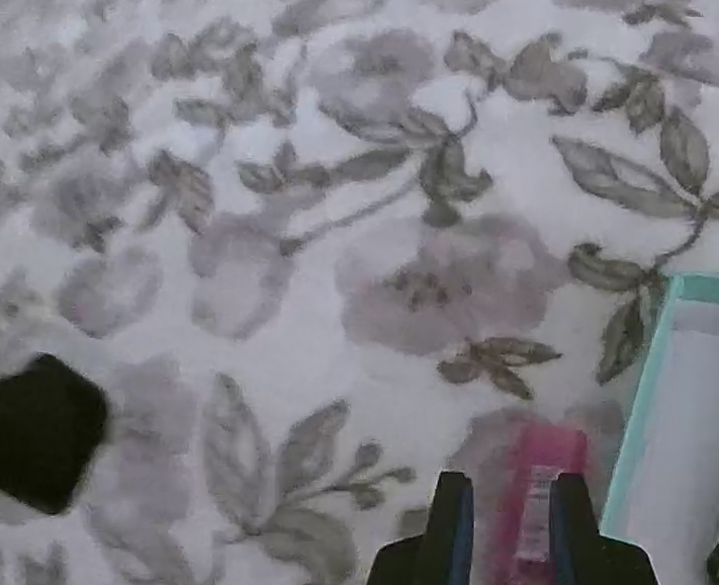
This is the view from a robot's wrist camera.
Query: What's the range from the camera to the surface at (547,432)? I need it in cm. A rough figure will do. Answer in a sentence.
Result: The distance from the camera to the surface at (547,432) is 17 centimetres.
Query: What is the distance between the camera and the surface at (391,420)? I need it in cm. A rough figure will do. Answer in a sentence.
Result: The camera sees the surface at (391,420) at a depth of 19 centimetres.
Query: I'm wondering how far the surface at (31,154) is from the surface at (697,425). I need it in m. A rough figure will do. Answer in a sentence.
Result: The segment joining the surface at (697,425) and the surface at (31,154) has a length of 0.41 metres.
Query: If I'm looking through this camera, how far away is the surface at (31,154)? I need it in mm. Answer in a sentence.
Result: Along the camera's viewing axis, the surface at (31,154) is 370 millimetres out.
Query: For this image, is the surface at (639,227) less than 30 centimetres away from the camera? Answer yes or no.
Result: yes
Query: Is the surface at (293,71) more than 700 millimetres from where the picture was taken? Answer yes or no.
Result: no
